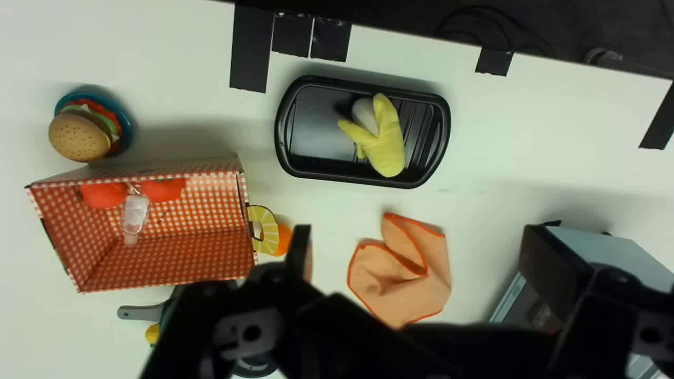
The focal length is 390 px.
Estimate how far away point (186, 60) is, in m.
0.509
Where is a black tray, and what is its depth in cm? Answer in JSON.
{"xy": [314, 146], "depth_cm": 58.6}
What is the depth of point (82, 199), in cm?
55.5
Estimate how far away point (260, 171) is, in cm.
60.3
